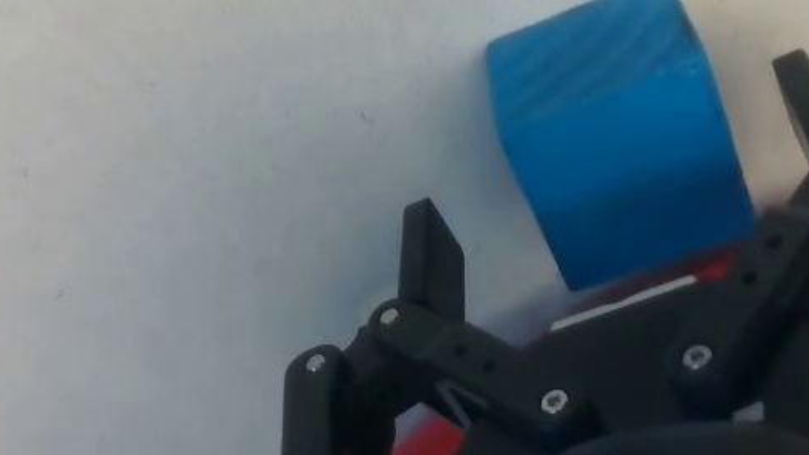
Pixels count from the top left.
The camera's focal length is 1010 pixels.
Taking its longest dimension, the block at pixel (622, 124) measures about 67 millimetres.
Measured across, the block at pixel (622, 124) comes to 47 millimetres.
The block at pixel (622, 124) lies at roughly 225 millimetres from the camera.
